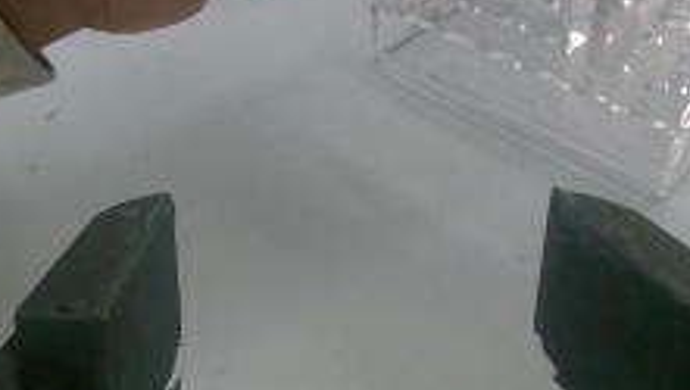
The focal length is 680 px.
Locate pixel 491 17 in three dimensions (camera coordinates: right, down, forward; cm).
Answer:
(5.9, -7.2, 28.5)

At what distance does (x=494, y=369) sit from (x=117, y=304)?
0.161m

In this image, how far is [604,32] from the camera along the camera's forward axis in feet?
0.818

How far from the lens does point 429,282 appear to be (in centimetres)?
24.0

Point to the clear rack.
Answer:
(591,48)

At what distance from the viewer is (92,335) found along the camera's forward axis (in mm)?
71

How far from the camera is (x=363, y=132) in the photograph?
304 mm

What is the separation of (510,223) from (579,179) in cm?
3.7

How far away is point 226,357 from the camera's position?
222mm

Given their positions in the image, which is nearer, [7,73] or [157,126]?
[7,73]

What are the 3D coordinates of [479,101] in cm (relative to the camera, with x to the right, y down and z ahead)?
(6.0, -4.1, 31.2)

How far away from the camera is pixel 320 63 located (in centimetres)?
34.4

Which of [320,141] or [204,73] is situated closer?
[320,141]

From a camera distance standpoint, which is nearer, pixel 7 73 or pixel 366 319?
pixel 7 73

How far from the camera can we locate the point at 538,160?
0.283 meters

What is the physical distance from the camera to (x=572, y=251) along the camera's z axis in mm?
99

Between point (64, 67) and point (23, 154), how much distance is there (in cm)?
7.1

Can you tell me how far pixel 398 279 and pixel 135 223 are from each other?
0.157 metres
